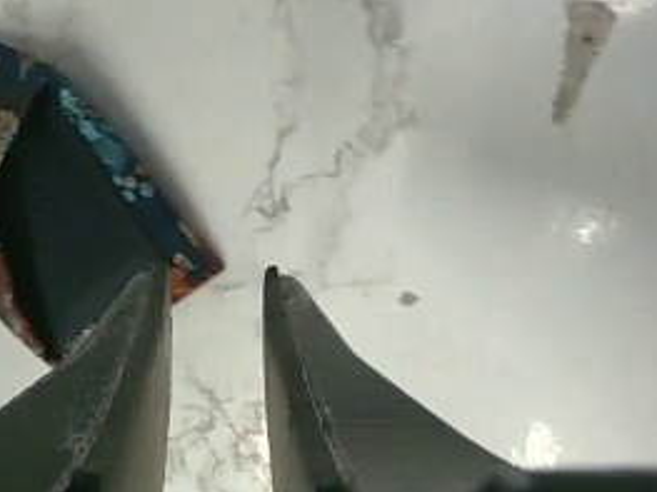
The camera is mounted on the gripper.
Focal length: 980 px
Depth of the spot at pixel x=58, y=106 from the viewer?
9 inches
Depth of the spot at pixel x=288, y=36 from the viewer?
7 inches
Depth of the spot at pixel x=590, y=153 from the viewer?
6 inches
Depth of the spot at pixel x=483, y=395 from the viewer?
7 inches
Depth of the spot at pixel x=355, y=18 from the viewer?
7 inches
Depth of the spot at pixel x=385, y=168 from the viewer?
7 inches
